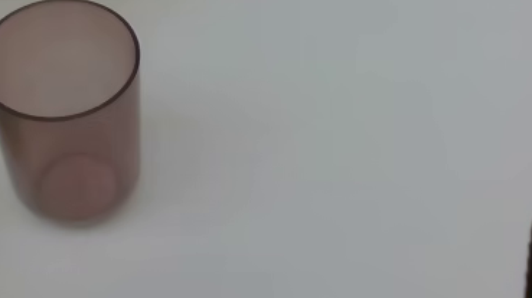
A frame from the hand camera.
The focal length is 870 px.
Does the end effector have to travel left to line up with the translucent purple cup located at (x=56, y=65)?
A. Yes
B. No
A
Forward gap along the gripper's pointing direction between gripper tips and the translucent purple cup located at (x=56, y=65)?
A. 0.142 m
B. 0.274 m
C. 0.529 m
B
